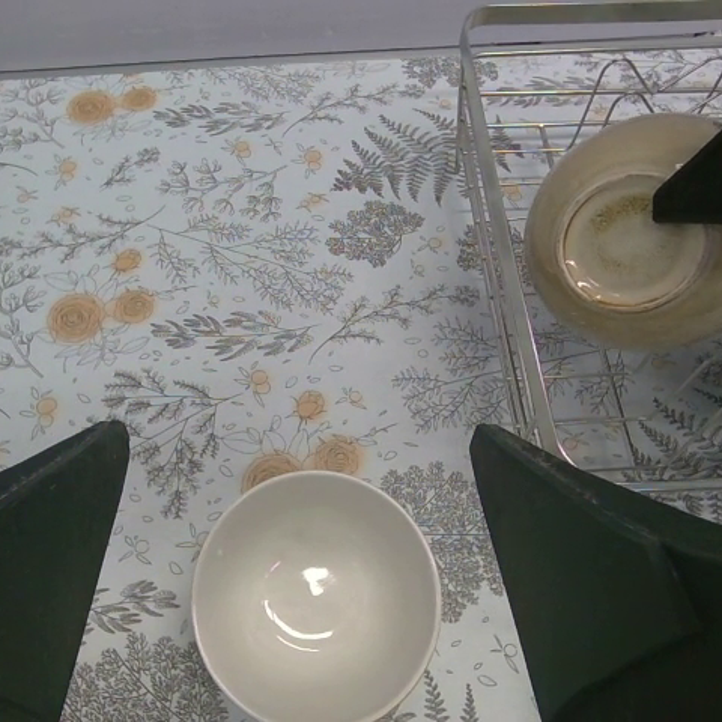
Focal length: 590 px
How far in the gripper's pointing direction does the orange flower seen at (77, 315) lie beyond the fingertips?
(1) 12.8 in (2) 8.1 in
2
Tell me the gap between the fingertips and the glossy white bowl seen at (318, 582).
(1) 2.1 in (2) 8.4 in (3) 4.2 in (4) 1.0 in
2
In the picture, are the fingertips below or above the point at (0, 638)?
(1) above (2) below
1
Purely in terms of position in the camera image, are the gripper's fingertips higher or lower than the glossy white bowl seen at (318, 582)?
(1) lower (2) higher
2
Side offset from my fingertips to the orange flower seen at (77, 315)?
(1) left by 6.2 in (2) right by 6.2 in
1
